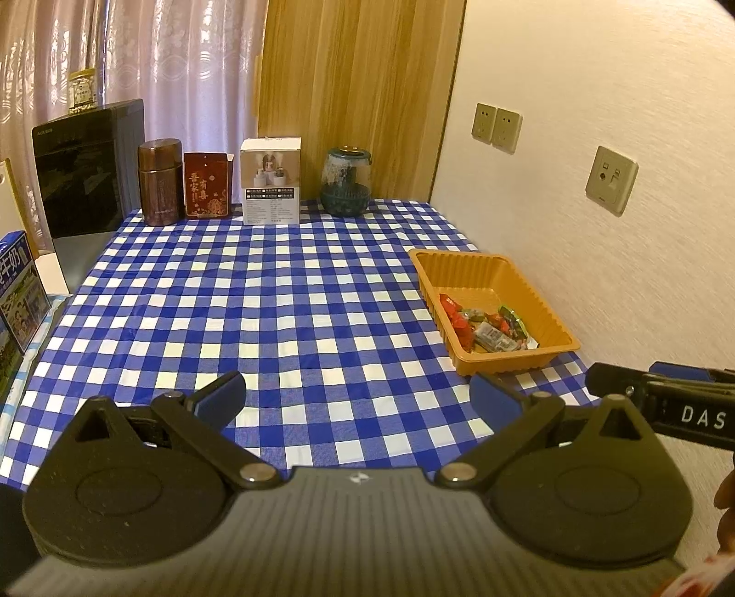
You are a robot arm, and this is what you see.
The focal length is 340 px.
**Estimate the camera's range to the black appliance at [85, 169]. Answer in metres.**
I'd say 0.706 metres.

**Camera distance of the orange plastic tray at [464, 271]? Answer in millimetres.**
Somewhere near 616 millimetres.

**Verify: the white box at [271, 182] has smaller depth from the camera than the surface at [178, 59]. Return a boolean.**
True

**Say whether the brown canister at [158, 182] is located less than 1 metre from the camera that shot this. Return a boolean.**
True

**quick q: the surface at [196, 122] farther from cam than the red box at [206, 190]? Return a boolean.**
True

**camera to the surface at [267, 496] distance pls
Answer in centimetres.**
Roughly 5.2 centimetres.

